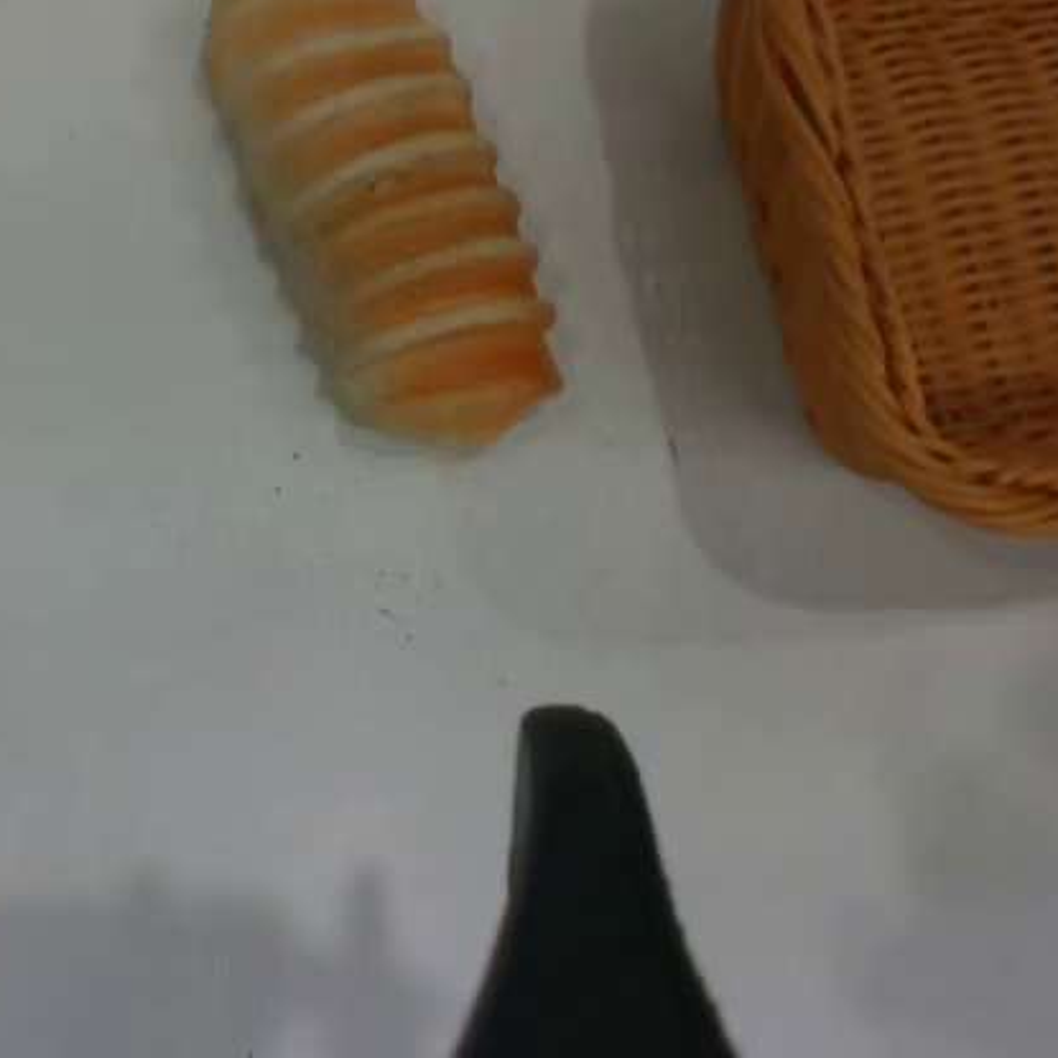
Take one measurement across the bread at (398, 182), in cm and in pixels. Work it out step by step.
Actual span ≈ 6.4 cm
Edge pixels: (264, 239), (490, 144)
Span in pixels = √((490 − 264)² + (239 − 144)²) = 245 px
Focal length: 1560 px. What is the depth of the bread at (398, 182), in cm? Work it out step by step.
Distance from the camera = focal length × actual span ÷ span in pixels = 1560 × 6.4 ÷ 245 = 40.8 cm
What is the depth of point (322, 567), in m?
0.402
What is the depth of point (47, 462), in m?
0.403
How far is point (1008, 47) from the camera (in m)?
0.457
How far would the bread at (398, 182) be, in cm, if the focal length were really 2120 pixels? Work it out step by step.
Distance from the camera = focal length × actual span ÷ span in pixels = 2120 × 6.4 ÷ 245 = 55.4 cm
